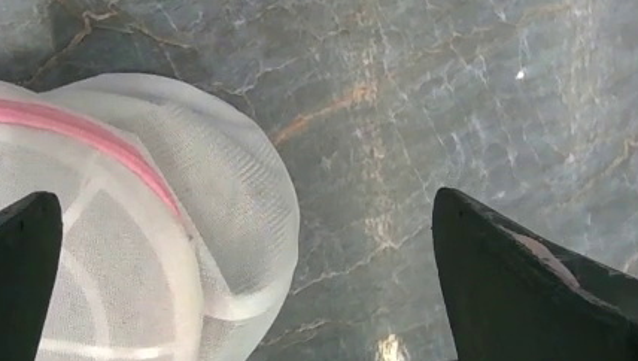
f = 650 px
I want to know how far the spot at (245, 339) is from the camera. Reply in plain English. Maybe 29.2cm.
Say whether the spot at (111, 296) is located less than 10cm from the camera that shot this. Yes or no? no
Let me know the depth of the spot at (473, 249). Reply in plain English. Roughly 12.4cm.
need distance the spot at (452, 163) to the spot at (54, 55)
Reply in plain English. Somewhere around 20.3cm.
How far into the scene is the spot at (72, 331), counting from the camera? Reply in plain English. Maybe 22.5cm.
